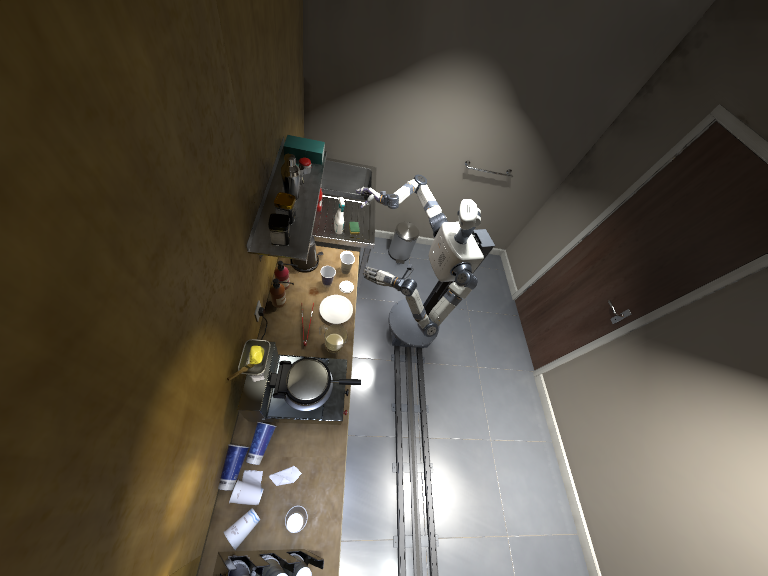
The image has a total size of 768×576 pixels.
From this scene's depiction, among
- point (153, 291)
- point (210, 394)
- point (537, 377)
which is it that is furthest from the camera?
point (537, 377)

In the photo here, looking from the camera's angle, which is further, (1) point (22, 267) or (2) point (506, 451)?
(2) point (506, 451)

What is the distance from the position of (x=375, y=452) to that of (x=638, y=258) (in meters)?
2.271

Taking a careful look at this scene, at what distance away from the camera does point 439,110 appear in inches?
88.18

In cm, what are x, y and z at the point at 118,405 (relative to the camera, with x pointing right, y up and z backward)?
(-49.3, -21.8, -55.1)

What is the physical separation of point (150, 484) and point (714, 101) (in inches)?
118.50

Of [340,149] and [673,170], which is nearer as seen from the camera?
[673,170]

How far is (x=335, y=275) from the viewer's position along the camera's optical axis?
1936 millimetres

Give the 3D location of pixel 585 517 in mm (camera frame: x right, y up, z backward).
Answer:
(1456, -1658, -2144)

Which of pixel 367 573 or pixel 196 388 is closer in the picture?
pixel 196 388

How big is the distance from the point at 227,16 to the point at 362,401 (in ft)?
7.471

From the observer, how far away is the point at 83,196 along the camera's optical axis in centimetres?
42.4

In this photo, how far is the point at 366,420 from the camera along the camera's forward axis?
7.525 ft

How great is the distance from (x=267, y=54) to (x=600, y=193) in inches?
97.22

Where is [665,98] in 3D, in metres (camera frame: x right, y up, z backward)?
(1.839, 1.238, -1.939)

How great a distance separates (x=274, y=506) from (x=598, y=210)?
2857 mm

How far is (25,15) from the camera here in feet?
1.063

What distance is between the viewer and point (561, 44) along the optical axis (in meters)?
1.903

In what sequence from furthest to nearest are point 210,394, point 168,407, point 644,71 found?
point 644,71
point 210,394
point 168,407

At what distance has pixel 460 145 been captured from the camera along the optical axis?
2.470 meters

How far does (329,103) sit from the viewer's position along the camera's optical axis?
2.200 m

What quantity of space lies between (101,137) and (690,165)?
8.655 ft

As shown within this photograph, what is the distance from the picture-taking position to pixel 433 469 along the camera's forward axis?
86.88 inches
